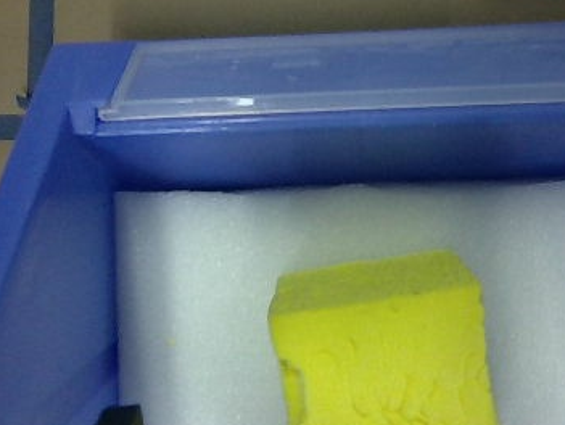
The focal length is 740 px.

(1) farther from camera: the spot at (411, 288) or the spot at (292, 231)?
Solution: It's the spot at (292, 231).
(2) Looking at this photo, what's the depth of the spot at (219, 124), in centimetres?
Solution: About 22.3 cm from the camera.
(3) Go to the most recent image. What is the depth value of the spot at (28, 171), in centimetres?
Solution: It's about 21.0 cm away.
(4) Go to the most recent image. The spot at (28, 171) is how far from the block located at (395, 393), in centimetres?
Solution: Best guess: 11.8 cm.
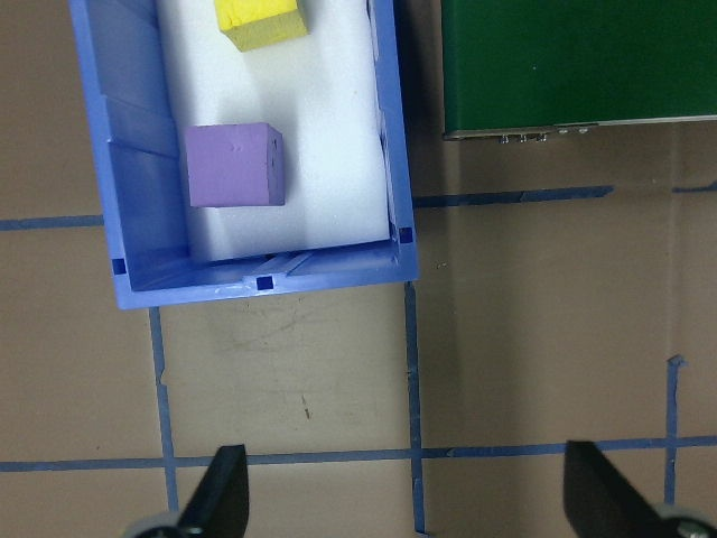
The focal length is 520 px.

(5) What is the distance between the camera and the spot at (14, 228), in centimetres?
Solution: Looks like 48.9 cm.
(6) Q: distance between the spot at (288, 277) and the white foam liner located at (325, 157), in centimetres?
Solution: 13.8 cm or so.
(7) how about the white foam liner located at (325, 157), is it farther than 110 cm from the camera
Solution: no
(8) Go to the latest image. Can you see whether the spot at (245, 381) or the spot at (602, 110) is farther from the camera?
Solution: That would be the spot at (245, 381).
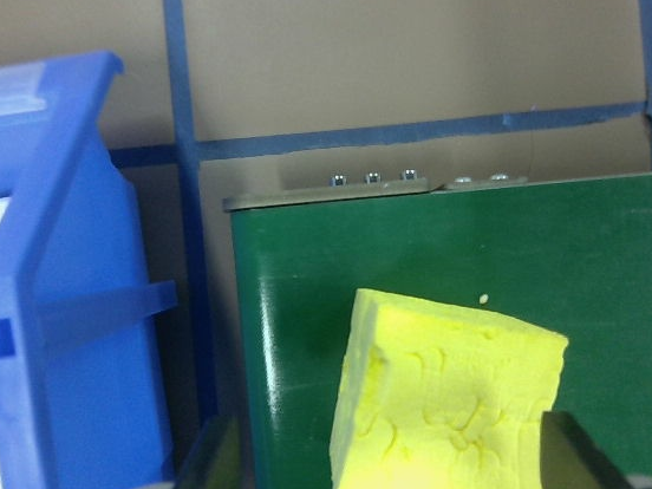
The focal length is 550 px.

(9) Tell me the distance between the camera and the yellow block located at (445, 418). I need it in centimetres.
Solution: Its depth is about 16.2 cm.
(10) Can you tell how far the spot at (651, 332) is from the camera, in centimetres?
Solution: Its depth is about 20.8 cm.
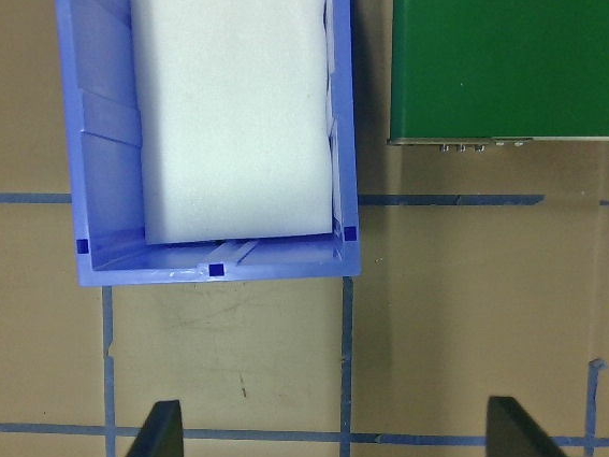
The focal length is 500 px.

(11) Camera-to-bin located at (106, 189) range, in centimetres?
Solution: Depth: 38.2 cm.
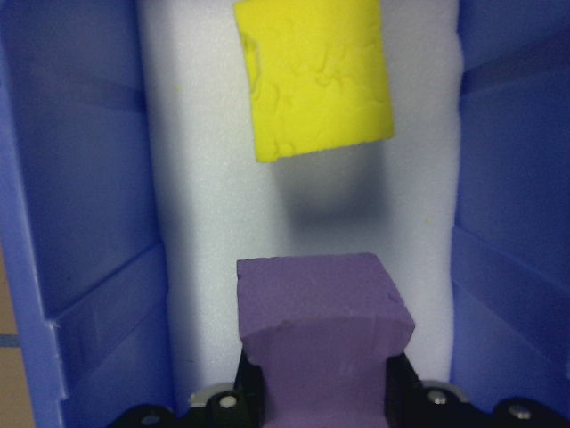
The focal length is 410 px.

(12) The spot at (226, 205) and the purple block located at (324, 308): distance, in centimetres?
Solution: About 12.1 cm.
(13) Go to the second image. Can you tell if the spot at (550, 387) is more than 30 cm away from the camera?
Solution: yes
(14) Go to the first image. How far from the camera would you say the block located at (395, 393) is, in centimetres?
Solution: About 20.2 cm from the camera.
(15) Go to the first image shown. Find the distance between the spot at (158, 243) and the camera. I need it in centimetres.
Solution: Looks like 26.0 cm.
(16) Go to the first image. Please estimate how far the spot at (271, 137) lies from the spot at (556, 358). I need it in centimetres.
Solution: About 12.4 cm.
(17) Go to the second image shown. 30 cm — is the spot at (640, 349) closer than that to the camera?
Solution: no
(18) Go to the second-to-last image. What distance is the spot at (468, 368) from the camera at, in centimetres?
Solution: Roughly 49.0 cm from the viewpoint.
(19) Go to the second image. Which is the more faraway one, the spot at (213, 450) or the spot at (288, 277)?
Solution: The more distant is the spot at (213, 450).
